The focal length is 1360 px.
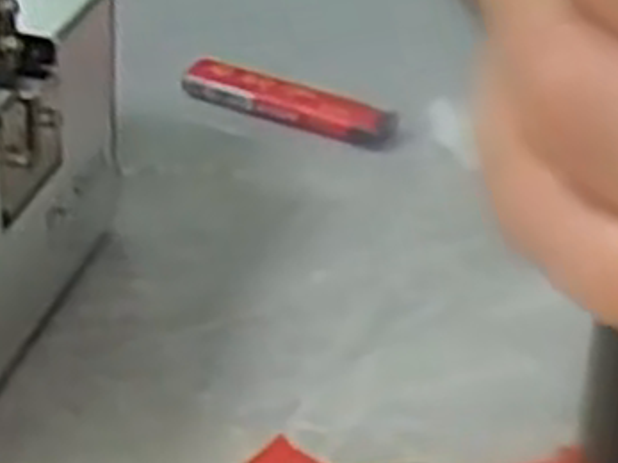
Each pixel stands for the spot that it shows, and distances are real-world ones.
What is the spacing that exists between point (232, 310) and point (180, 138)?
0.380 feet

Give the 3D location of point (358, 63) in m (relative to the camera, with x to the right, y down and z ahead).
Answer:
(0.020, -0.067, 0.545)

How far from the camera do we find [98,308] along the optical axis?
392 mm

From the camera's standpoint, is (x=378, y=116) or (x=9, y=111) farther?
(x=378, y=116)

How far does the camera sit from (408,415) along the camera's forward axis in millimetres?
358

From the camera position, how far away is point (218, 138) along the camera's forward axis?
500 millimetres

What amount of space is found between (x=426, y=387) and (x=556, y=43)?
0.809ft

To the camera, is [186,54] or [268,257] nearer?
[268,257]

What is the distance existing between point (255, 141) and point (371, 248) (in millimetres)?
90

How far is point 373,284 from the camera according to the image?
1.340 ft

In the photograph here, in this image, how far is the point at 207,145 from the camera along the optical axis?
1.608 ft

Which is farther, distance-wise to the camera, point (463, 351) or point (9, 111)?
point (463, 351)

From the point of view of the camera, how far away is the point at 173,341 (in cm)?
38.4

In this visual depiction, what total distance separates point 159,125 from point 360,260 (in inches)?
4.55

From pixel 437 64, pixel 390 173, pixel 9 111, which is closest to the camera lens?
pixel 9 111

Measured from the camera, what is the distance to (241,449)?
0.346 meters

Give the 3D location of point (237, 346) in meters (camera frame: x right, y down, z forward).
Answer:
(-0.020, 0.032, 0.381)

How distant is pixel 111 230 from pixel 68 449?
0.100 metres

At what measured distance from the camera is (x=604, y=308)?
13.9 centimetres

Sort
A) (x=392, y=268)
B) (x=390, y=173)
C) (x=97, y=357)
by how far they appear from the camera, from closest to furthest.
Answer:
(x=97, y=357) < (x=392, y=268) < (x=390, y=173)

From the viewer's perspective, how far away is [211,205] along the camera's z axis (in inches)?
17.41

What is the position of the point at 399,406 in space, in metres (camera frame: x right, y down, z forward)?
(0.024, 0.046, 0.361)

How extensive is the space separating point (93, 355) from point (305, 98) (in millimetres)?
153
